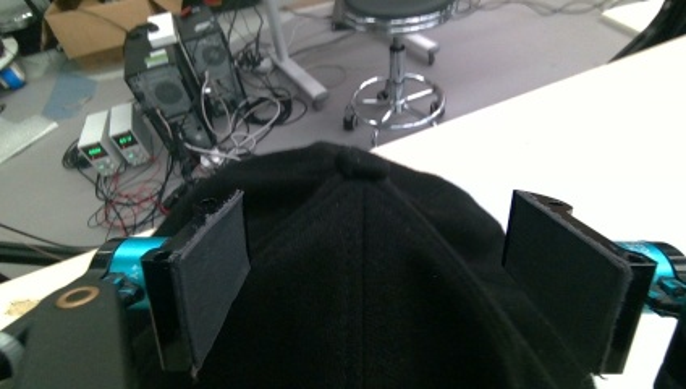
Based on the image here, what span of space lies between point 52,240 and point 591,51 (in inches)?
87.92

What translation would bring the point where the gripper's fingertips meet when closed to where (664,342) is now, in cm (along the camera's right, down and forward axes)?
(15.8, 7.0, 6.9)

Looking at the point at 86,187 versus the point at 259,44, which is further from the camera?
the point at 259,44

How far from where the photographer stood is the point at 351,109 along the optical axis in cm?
122.6

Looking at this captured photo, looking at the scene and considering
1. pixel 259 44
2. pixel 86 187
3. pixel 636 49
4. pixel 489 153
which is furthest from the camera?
pixel 259 44

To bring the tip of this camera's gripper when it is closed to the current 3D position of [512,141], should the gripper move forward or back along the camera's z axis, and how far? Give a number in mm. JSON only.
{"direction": "forward", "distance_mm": 181}

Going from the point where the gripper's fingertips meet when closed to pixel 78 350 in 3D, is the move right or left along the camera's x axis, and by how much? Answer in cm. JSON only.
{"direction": "left", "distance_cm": 4.7}

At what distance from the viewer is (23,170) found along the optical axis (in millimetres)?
1404

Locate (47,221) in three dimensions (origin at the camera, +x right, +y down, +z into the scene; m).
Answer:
(-1.026, 0.093, 1.209)

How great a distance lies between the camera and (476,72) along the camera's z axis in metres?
1.522

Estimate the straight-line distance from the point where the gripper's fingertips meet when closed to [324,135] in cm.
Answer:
123.7

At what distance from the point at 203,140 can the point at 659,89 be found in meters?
1.273

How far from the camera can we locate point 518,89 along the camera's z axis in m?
1.406

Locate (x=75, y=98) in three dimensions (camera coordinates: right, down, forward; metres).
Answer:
(-1.343, -0.483, 1.744)

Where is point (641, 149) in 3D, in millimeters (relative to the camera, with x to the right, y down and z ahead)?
(234, -35, 273)

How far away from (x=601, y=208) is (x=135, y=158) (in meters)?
1.445

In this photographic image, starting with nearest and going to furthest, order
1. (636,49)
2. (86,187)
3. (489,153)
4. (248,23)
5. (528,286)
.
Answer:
(528,286), (489,153), (636,49), (86,187), (248,23)

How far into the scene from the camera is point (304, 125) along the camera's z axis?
4.535 feet

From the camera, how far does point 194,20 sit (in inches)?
53.29

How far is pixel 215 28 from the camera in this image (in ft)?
4.254

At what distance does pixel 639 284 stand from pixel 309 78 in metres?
1.529

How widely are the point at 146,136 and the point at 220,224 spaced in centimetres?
148.0

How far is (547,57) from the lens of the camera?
1545 millimetres

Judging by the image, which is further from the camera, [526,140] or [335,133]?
[335,133]

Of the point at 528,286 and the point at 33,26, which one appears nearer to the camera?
the point at 528,286

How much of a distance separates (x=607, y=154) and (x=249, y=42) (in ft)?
5.992

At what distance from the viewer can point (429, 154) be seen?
30.1 centimetres
